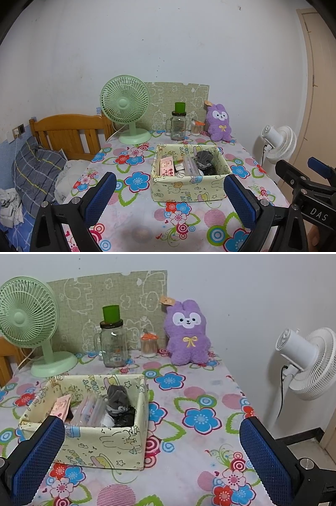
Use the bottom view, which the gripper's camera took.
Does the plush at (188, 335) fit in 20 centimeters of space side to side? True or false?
True.
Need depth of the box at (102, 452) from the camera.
29.0 centimeters.
